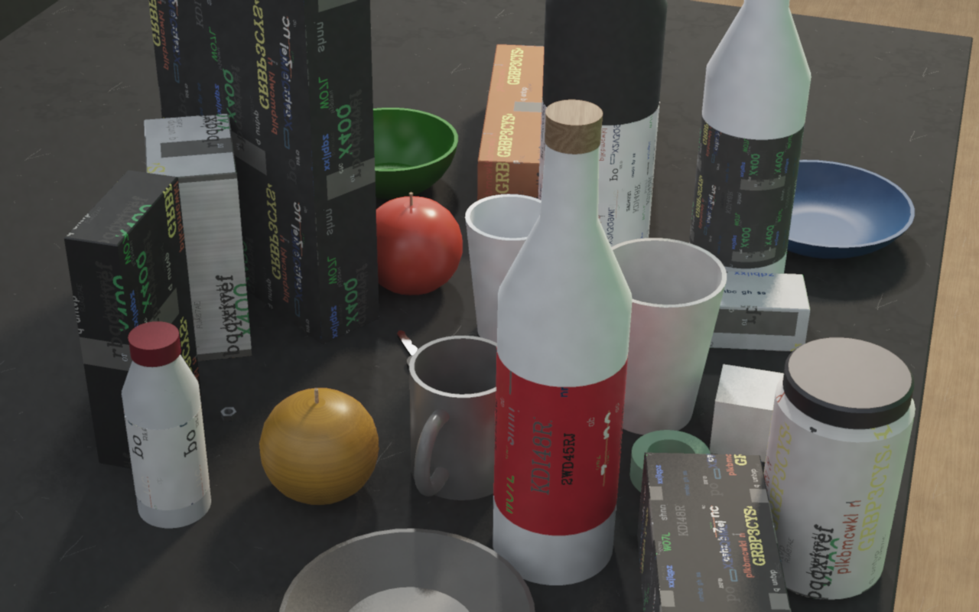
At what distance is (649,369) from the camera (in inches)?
41.00

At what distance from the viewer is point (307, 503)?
100.1 centimetres

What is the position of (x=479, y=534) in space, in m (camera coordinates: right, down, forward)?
(-0.006, 0.145, 0.992)

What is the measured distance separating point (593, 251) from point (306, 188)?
1.040 feet

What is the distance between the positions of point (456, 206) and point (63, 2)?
2.037 feet

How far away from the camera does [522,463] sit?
35.87 inches

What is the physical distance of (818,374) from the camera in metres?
0.893

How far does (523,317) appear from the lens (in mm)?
859

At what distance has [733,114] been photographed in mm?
1125

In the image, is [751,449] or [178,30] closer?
[751,449]

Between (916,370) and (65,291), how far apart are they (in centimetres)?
65.4

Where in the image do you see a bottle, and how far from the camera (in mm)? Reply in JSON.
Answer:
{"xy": [164, 429], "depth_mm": 950}

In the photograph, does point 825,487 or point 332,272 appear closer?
point 825,487

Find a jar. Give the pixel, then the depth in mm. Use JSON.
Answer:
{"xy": [837, 463], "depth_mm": 883}

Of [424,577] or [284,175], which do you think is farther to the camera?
[284,175]

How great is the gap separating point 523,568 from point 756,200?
0.360 m

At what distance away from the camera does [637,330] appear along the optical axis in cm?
102.4

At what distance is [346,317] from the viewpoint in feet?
3.841

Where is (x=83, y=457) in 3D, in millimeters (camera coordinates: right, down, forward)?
(-273, 102, 1050)
